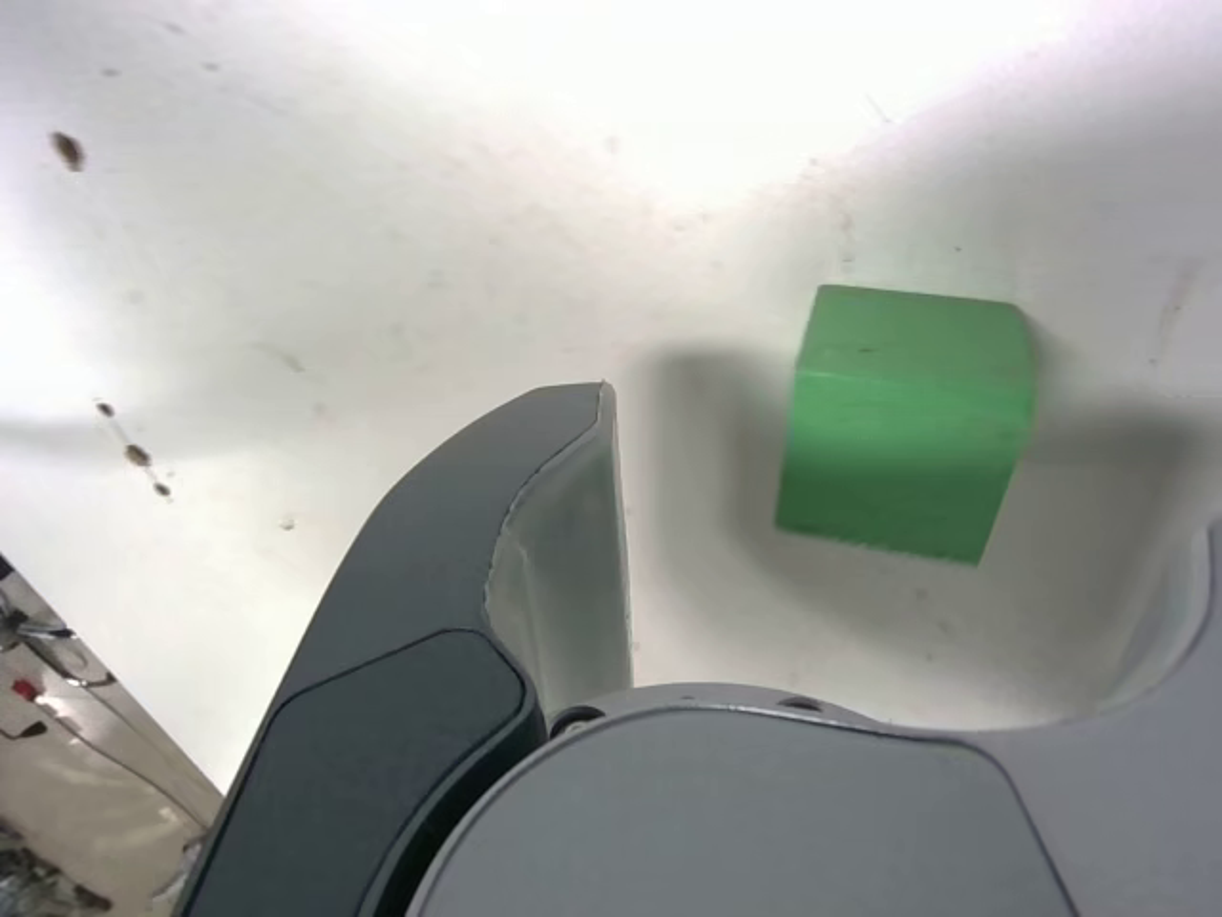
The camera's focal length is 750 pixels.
(1) Find a green cube. Give the pixel, then the depth in millimetres.
Solution: (907,419), 136 mm
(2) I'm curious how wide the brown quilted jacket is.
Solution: I'd need a view that shows the brown quilted jacket, and this one doesn't.
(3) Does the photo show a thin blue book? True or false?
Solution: false
